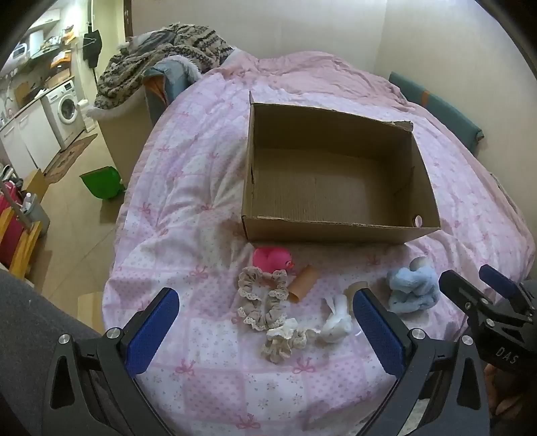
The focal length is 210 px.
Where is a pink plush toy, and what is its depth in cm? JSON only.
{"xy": [271, 259], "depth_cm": 24.4}
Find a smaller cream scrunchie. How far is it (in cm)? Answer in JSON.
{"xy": [285, 338], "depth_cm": 17.4}
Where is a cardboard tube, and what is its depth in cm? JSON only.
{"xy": [303, 283], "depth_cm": 25.4}
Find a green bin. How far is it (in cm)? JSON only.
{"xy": [101, 183], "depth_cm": 83.6}
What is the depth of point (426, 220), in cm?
25.5
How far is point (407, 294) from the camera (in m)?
0.208
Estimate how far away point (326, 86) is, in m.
0.954
